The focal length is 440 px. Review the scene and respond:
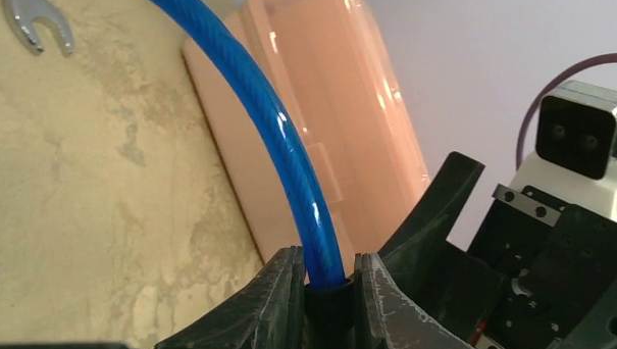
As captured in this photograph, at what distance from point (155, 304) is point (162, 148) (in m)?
0.154

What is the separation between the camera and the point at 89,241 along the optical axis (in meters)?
0.331

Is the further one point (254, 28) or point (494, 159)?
point (494, 159)

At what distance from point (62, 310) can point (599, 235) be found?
12.50 inches

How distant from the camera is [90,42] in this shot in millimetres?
403

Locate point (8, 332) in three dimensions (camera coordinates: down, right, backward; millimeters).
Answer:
(89, -167, -260)

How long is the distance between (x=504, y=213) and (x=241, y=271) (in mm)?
332

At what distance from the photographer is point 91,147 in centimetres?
36.3

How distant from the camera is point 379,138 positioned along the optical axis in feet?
1.567

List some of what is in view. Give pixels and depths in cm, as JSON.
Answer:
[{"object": "table", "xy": [38, 205], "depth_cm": 30.5}]

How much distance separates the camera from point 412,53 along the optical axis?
713 millimetres

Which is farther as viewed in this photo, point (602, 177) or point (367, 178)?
point (367, 178)

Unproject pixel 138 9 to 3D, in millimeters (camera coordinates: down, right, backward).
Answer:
(-174, -178, -488)

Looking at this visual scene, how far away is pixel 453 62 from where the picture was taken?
27.26 inches

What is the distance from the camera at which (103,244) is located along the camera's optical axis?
341 mm

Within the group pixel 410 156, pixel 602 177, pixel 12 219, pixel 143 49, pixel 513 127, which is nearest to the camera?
pixel 602 177

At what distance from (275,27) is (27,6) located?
22.1 cm

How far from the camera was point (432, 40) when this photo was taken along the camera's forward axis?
2.301 ft
